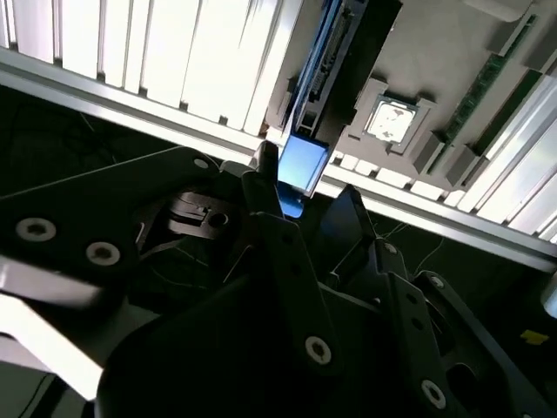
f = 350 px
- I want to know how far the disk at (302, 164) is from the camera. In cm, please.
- Depth: 17.5 centimeters.
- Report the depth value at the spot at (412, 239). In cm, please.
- I'd say 142.3 centimeters.
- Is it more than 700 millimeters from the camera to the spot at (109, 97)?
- No.
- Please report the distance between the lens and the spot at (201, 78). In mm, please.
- Maybe 310 millimeters.
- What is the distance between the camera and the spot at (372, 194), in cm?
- Looks like 36.4 centimeters.
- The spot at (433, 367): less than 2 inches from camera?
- No.
